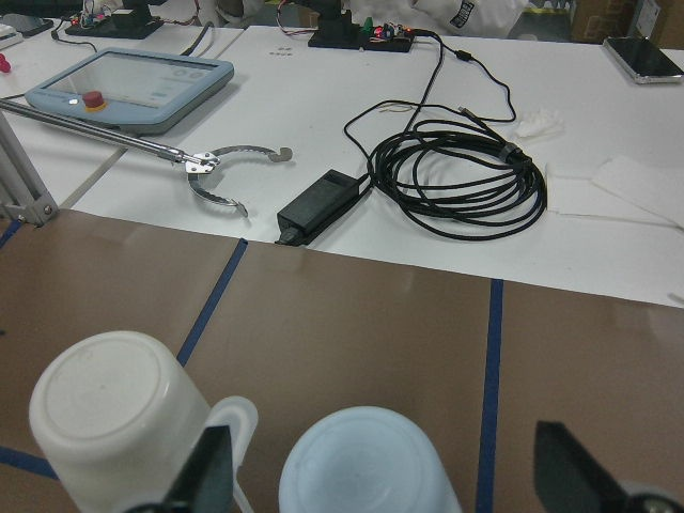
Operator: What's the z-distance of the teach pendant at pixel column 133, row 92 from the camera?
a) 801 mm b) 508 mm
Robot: a)
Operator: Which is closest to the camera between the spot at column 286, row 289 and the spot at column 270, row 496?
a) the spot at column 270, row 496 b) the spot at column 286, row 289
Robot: a)
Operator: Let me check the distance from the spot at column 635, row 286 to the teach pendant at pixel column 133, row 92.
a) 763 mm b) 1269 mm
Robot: a)
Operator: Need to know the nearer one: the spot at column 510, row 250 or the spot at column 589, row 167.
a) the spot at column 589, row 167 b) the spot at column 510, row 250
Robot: b)
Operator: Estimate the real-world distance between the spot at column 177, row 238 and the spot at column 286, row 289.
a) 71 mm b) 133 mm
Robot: b)
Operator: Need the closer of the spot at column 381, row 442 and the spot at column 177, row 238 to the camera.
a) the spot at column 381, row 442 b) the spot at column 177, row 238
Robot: a)
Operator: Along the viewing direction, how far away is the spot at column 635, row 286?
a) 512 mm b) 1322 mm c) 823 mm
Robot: a)
